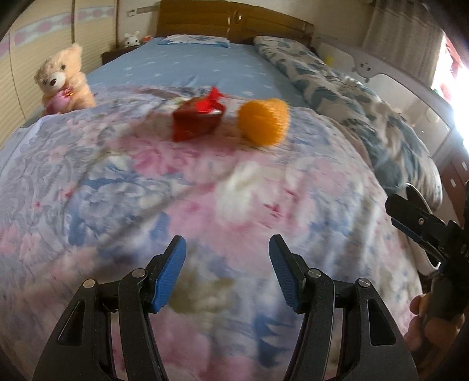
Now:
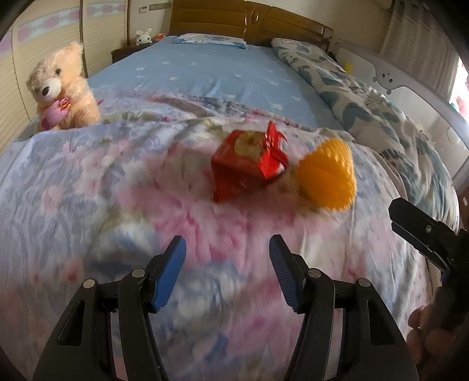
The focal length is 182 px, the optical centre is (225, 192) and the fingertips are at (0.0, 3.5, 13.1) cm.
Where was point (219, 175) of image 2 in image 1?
[178, 123]
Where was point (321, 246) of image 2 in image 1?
[257, 169]
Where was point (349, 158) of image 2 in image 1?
[281, 107]
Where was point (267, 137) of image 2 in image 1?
[208, 95]
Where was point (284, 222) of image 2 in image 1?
[224, 152]
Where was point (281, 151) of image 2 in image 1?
[219, 103]
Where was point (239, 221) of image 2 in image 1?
[190, 151]
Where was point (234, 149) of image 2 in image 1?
[188, 107]
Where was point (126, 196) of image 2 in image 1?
[114, 143]
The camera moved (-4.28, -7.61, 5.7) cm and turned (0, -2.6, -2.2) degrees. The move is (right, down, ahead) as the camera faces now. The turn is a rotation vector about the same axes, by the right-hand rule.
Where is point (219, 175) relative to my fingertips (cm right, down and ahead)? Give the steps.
Match in image 1: (178, 123)
Lens distortion: too large to triangulate
Depth by eye ≈ 15.7 cm
Right of the camera = (x − centre x) × depth ÷ focal length = (219 − 225) × 15.7 ÷ 182 = -0.5 cm
Down from the camera = (y − centre y) × depth ÷ focal length = (175 − 192) × 15.7 ÷ 182 = -1.5 cm
Offset = (right, down, depth) − fingertips = (-0.5, -1.5, 15.7) − (0.0, 3.5, 13.1) = (-0.5, -5.0, 2.6) cm
Between the fingers? no
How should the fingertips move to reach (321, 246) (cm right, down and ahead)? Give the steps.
Match in image 1: (257, 169)
Lens distortion: too large to triangulate
Depth by eye ≈ 14.7 cm
Right of the camera ≈ 8.9 cm
Down from the camera ≈ 5.1 cm
Offset = (right, down, depth) − fingertips = (8.9, 5.1, 14.7) − (0.0, 3.5, 13.1) = (8.9, 1.6, 1.6) cm
Between the fingers? no
